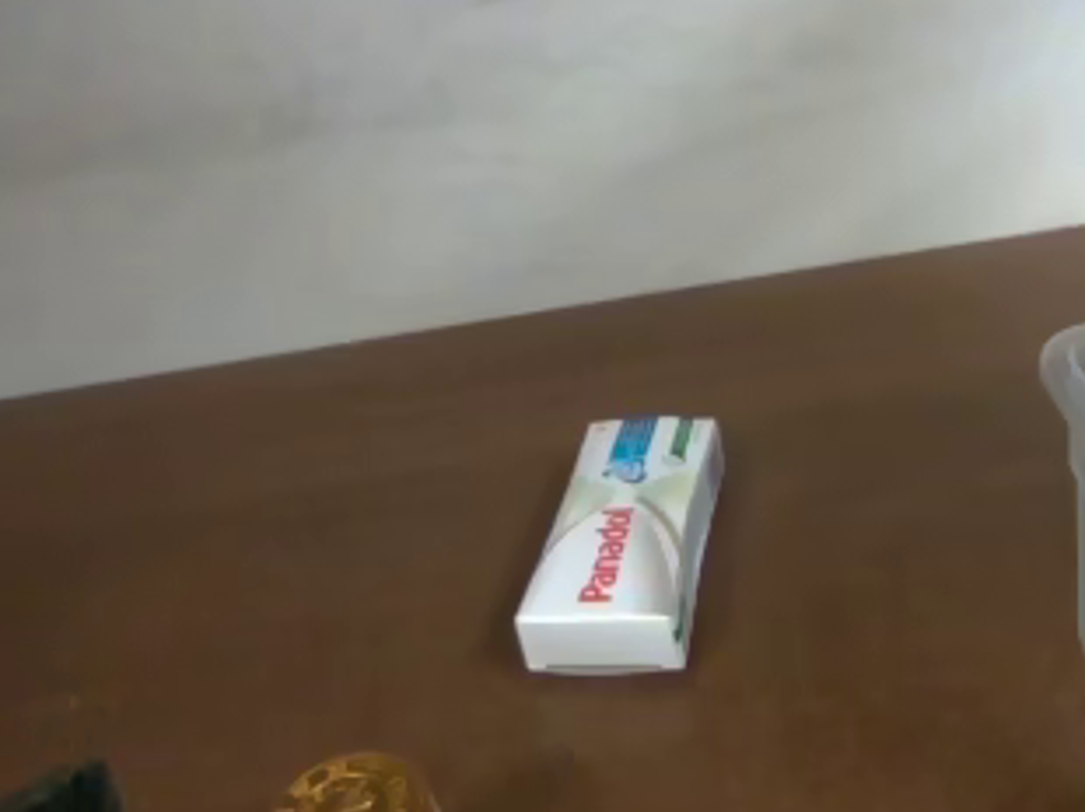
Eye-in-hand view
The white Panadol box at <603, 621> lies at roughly 0.350 m from the camera.
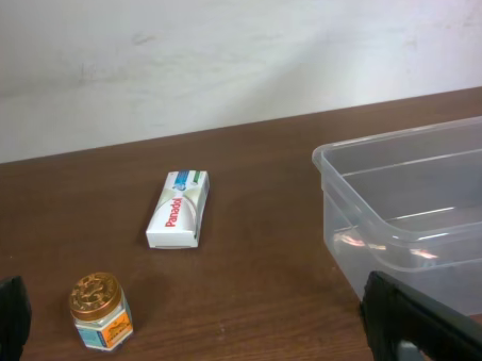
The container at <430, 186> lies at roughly 0.339 m from the camera.
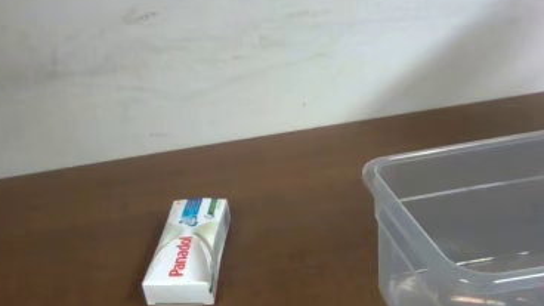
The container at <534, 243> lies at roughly 0.347 m from the camera.
